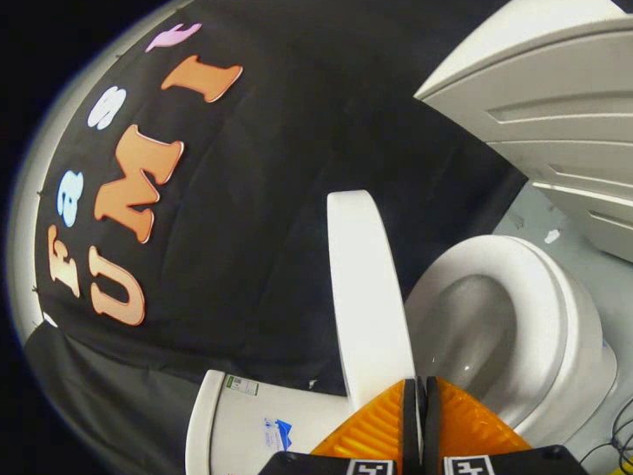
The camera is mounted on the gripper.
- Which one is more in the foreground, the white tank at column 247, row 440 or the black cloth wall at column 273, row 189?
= white tank
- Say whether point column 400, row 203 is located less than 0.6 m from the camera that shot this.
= no
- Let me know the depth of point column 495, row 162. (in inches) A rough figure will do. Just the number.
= 36
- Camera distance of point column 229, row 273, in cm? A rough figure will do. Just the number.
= 103
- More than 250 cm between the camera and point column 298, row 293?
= no
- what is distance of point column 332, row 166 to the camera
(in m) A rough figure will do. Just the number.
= 0.93
